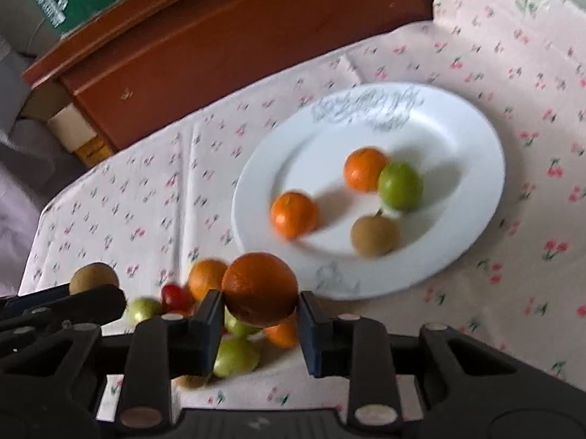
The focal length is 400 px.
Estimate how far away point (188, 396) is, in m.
0.24
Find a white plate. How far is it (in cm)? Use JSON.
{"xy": [462, 125], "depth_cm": 26.8}
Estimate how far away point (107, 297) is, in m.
0.15
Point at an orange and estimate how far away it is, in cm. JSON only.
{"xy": [261, 295], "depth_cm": 14.0}
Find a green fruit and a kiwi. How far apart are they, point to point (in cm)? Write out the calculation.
Green fruit: pixel (400, 186), depth ≈ 23.6 cm
Kiwi: pixel (375, 236), depth ≈ 22.8 cm
Gap in the image plane ≈ 3.5 cm
Depth gap = 23.6 − 22.8 = 0.8 cm
Straight-line distance = √(gap in the image plane² + depth gap²) = √(3.5² + 0.8²) = 3.6 cm
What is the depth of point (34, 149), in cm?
59.0
